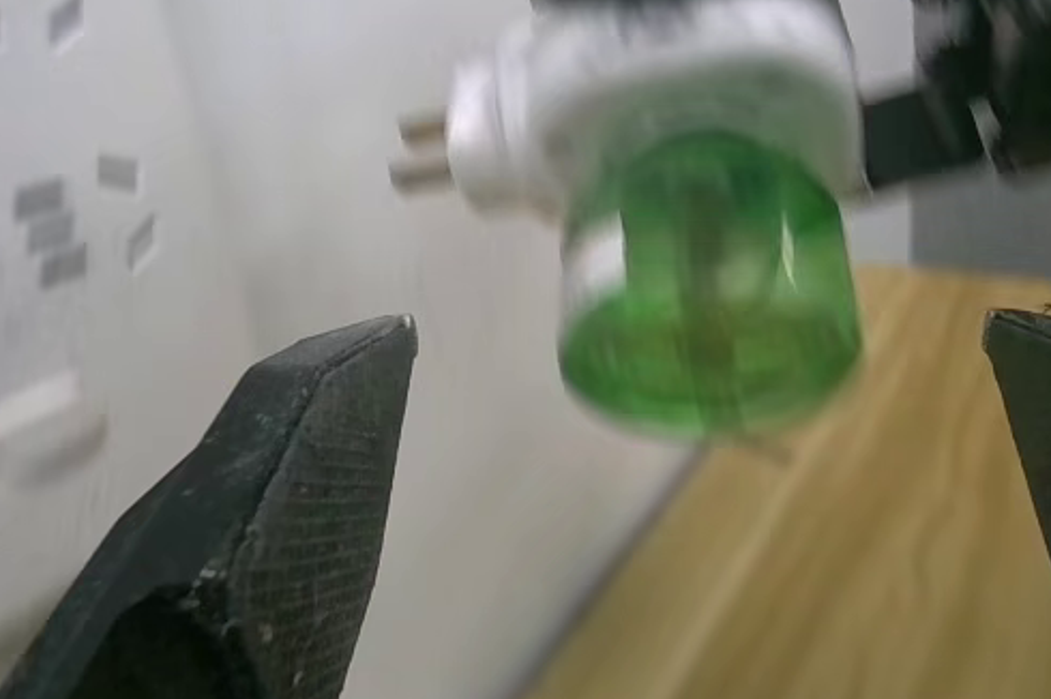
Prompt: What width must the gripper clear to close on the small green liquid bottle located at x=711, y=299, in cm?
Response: about 4.1 centimetres

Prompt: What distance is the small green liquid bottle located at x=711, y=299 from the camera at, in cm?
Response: about 11.6 centimetres

